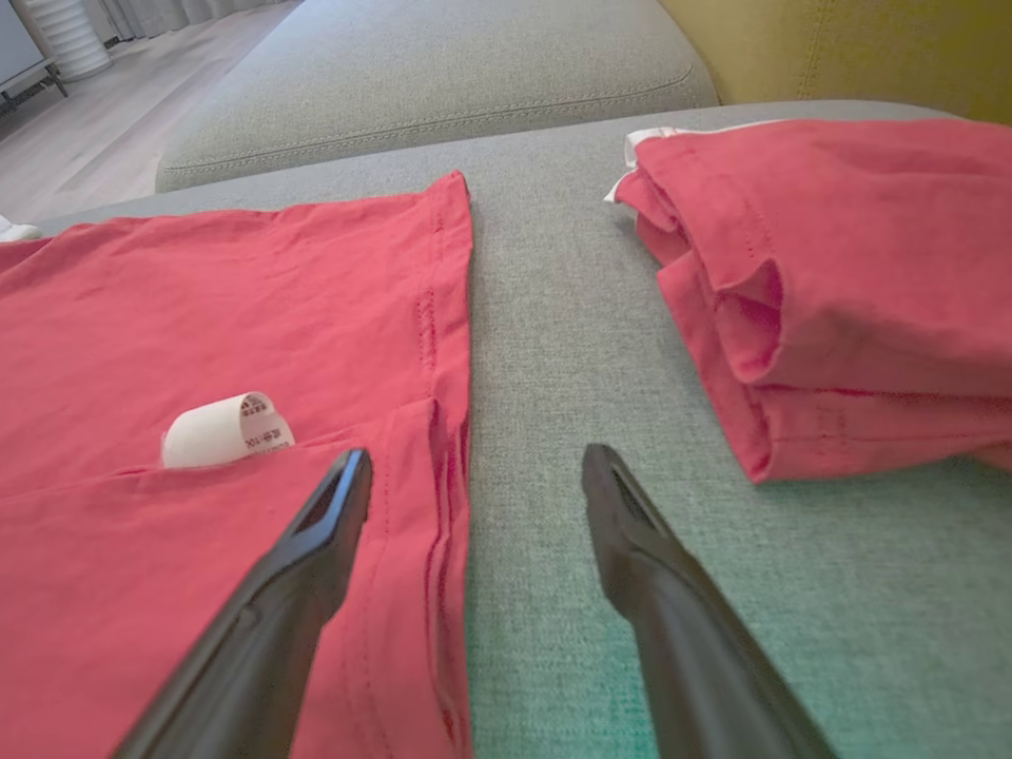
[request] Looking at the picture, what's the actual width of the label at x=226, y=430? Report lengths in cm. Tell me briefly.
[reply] I'd say 1.7 cm.
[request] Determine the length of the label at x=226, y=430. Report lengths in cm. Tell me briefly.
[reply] Roughly 3.5 cm.
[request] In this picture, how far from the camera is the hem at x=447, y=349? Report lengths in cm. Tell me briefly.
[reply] Depth: 16.3 cm.
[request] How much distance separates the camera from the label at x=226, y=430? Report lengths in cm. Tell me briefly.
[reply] Roughly 14.1 cm.
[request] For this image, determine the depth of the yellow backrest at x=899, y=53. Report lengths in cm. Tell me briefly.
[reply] Close to 34.0 cm.
